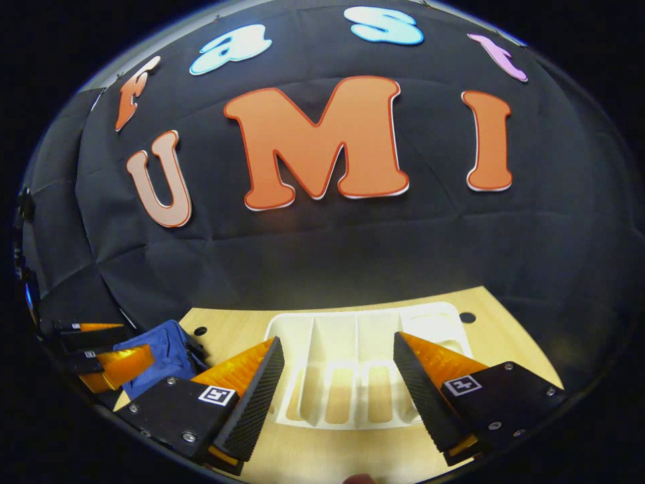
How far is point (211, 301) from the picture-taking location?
693 millimetres

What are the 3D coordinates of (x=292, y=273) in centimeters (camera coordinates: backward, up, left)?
(-58.3, -9.7, 8.2)

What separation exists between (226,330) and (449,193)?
77.0cm

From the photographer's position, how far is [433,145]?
0.370 meters

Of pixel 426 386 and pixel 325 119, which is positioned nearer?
pixel 426 386

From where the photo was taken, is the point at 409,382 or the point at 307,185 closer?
the point at 409,382

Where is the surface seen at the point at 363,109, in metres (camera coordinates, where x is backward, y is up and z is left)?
(-0.350, 0.302, -0.080)

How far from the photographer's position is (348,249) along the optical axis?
52.0 centimetres

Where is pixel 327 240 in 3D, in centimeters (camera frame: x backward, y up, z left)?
(-51.5, 0.3, -1.2)

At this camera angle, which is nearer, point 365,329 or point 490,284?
point 365,329

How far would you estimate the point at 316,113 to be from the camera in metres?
0.366

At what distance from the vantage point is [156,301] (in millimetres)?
682

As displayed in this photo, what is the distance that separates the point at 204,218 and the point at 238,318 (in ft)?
1.292

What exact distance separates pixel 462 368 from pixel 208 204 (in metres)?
0.593

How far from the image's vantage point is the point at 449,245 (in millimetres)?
480

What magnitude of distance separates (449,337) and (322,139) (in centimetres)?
46.4

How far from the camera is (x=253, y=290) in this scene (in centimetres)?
63.5

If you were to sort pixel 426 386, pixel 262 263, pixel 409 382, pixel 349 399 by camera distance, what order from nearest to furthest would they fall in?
pixel 426 386 < pixel 409 382 < pixel 349 399 < pixel 262 263

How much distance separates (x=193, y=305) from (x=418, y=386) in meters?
0.882

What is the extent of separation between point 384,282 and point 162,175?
724 mm

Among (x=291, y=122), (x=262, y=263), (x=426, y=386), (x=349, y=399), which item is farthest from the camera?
(x=262, y=263)

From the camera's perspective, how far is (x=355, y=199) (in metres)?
0.452

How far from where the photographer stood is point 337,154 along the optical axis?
0.402 m
